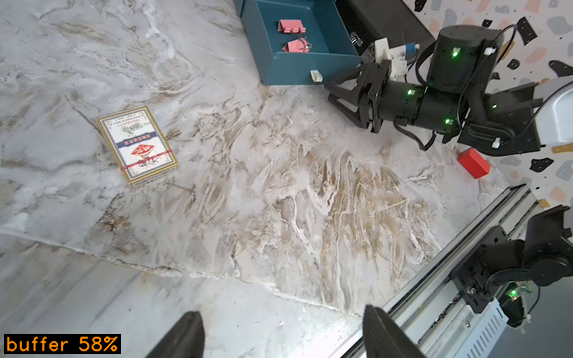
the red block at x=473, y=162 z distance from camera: 56.1 centimetres.
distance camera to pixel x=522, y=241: 42.6 centimetres.
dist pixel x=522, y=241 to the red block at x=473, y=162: 18.9 centimetres.
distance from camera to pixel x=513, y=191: 64.0 centimetres.
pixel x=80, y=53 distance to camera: 33.6 centimetres.
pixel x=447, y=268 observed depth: 44.2 centimetres.
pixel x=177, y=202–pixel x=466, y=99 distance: 38.9 centimetres.
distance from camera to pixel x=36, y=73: 30.6 centimetres.
